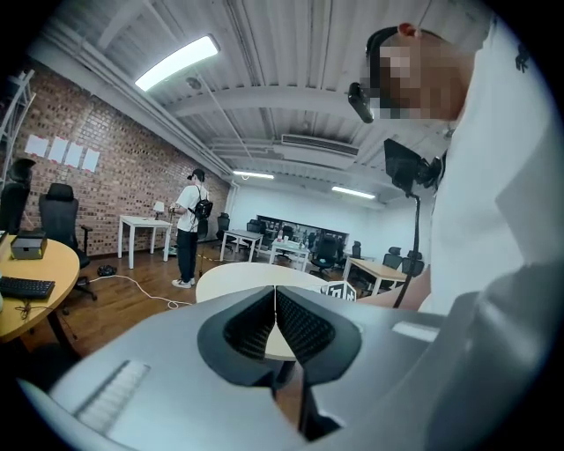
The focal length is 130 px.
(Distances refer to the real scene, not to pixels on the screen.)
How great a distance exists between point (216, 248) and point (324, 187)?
3322 millimetres

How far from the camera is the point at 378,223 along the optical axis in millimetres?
3271

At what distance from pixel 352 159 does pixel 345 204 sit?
1995 millimetres

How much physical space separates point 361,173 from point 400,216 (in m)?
1.499

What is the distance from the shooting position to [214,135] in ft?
7.102

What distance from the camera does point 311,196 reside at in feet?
12.181

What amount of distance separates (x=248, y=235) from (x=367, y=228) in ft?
10.867

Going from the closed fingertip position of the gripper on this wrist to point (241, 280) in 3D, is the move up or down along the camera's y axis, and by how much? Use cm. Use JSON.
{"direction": "down", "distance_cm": 27.6}

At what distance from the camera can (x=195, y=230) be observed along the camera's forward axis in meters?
1.373

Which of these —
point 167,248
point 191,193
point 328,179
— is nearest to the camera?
point 191,193

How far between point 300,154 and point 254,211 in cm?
238.3

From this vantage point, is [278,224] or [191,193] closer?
[191,193]

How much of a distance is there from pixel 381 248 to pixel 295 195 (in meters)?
2.751

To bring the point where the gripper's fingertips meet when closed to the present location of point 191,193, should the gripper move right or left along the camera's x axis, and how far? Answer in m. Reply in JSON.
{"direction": "left", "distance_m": 0.999}

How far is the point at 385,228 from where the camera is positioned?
297.3cm

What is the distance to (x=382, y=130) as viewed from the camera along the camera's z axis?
1358mm

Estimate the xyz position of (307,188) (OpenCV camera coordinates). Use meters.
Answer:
(0.703, -1.003, 3.546)

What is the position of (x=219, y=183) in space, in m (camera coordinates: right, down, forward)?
(-1.801, -1.198, 3.605)

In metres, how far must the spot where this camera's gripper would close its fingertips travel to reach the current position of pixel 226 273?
0.779

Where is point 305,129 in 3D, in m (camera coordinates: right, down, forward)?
(0.368, -1.464, 1.788)

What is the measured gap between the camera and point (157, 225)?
1.529 m

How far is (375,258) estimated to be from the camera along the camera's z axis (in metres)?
3.074

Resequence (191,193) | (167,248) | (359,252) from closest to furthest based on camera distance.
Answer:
(191,193)
(167,248)
(359,252)

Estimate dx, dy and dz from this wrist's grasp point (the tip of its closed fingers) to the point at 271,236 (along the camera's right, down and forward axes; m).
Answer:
(-0.297, 0.310, 3.861)

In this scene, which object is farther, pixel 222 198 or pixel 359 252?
pixel 222 198

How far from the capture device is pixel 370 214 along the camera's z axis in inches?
136.73
